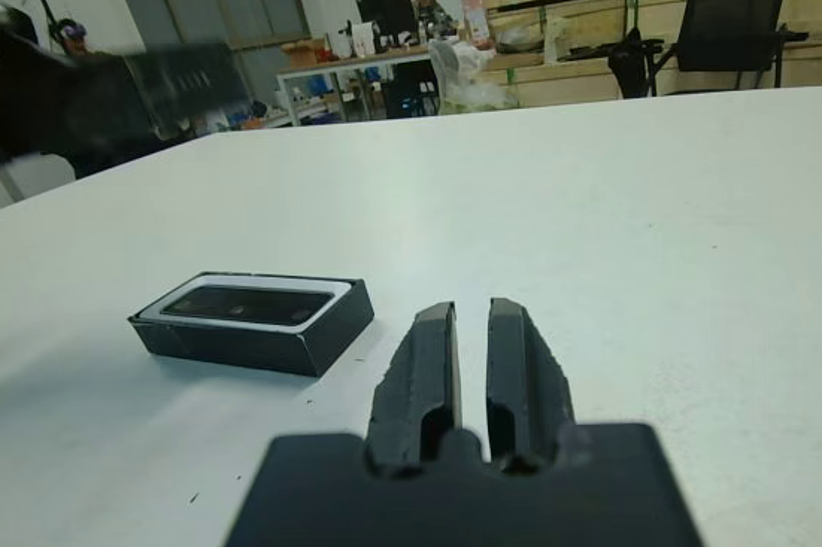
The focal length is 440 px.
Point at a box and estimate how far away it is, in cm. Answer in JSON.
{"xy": [287, 324], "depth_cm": 18.9}
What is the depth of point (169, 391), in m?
0.20
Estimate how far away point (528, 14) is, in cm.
273.9
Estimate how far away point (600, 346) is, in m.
0.18
